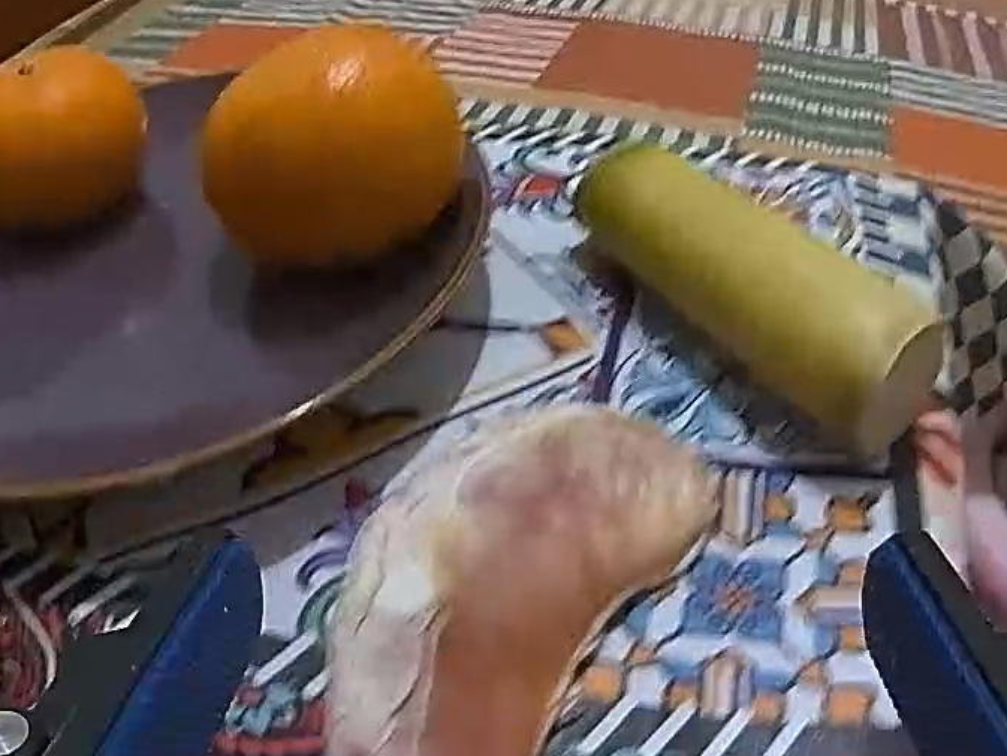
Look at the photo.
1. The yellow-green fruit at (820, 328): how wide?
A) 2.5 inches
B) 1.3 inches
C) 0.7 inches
B)
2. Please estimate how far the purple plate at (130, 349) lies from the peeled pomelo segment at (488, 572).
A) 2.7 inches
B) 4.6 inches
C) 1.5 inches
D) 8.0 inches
B)
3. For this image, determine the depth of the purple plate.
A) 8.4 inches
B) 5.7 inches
A)
